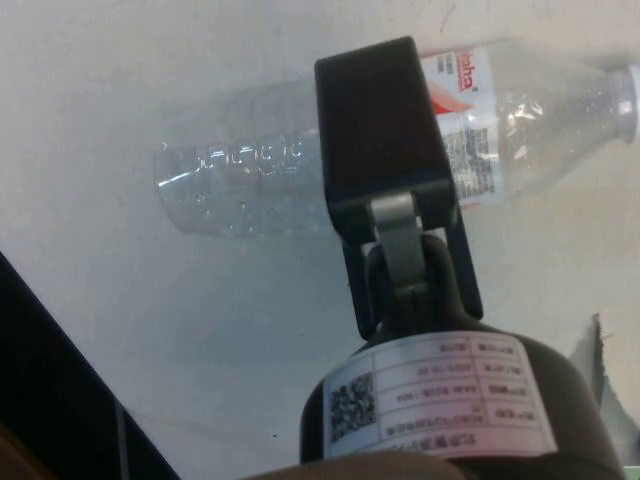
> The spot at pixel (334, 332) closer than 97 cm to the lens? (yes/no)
yes
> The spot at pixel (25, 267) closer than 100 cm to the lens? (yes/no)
yes
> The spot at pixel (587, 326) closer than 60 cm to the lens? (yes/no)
yes
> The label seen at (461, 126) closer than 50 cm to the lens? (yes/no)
yes
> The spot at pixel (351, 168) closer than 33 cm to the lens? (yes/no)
yes
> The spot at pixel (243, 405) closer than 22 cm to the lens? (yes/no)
no
